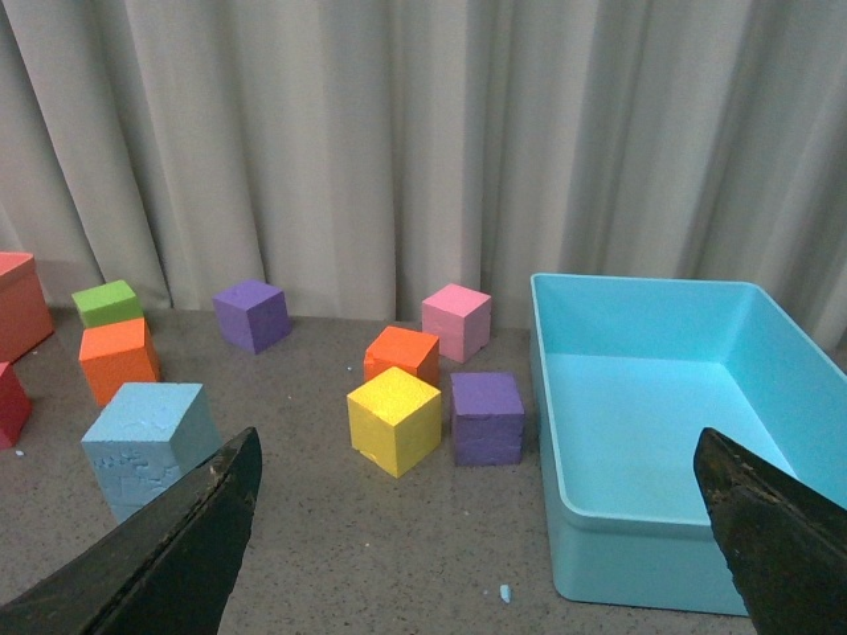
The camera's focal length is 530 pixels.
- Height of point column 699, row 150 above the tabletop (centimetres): 22.0
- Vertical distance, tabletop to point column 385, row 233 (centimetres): 11.7
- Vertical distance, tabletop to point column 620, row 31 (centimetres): 33.2
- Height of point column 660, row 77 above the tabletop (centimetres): 28.8
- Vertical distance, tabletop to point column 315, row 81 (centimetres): 28.8
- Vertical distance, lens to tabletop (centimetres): 34.7
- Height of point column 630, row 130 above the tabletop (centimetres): 23.1
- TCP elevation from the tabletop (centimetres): 27.7
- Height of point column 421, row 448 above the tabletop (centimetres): 1.5
